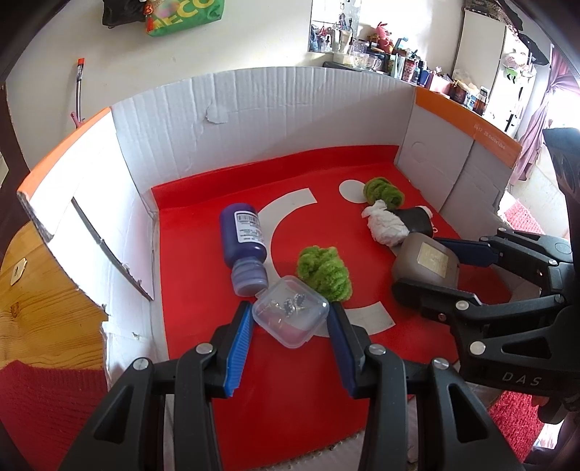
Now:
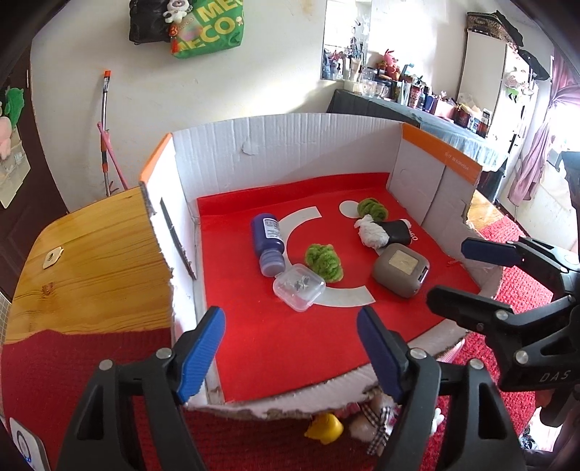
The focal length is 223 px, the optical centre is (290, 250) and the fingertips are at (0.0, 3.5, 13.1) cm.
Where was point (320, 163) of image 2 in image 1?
[313, 132]
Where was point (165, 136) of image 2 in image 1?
[98, 113]
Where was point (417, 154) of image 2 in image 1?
[435, 124]
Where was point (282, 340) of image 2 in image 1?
[270, 390]
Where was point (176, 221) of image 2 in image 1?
[116, 226]
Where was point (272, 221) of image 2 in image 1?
[248, 215]
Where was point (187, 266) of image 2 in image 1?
[136, 286]
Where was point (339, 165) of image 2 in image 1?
[337, 134]
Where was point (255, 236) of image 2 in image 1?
[224, 238]
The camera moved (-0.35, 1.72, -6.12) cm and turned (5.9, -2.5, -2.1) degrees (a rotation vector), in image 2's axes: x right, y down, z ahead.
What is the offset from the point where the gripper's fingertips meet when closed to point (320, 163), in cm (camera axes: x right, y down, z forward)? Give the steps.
Match in image 1: (313, 132)
Lens distortion: too large to triangulate
Estimated depth ≈ 24.4 cm
Right of the camera ≈ 3.5 cm
Down from the camera ≈ -10.0 cm
From the fingertips = (right, down, depth) - fingertips = (3.5, -10.0, 24.4) - (0.0, 3.5, 13.1) = (3.5, -13.5, 11.3) cm
Between the fingers? no
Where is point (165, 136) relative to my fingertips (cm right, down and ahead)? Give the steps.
Match in image 1: (98, 113)
Lens distortion: too large to triangulate
Estimated depth ≈ 15.8 cm
Right of the camera ≈ -11.3 cm
Down from the camera ≈ -10.2 cm
From the fingertips = (right, down, depth) - fingertips = (-11.3, -10.2, 15.8) - (0.0, 3.5, 13.1) = (-11.3, -13.7, 2.7) cm
Between the fingers? no
